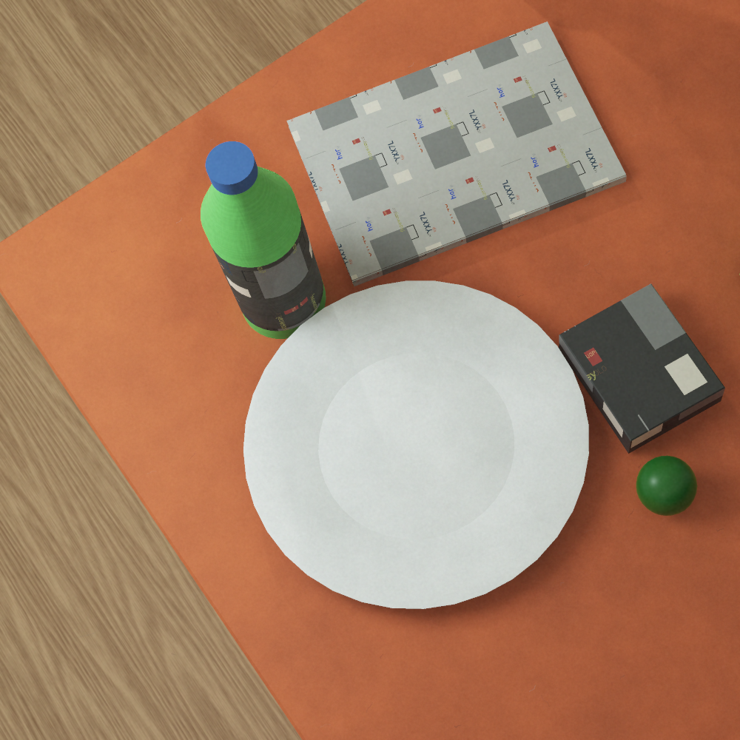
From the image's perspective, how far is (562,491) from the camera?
976mm

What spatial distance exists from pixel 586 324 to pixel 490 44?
0.829ft

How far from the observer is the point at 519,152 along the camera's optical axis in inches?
42.58

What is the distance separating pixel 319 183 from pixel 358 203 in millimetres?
35

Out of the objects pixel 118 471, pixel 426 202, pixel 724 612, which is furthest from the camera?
pixel 118 471

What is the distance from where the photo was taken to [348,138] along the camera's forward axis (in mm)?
1102

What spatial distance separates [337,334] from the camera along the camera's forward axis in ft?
3.409

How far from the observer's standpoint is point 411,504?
3.268 feet

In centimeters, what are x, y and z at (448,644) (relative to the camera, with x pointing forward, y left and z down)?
(96.2, -5.2, 18.1)

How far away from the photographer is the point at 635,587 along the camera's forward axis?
963mm

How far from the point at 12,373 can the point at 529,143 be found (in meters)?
1.109

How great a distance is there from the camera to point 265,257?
935mm

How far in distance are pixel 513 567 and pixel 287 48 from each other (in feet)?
4.413

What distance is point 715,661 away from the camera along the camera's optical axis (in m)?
0.940

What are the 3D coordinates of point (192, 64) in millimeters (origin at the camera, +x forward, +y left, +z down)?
(2150, 262, -452)

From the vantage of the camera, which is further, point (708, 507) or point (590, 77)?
point (590, 77)

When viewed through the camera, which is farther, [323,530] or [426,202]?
[426,202]
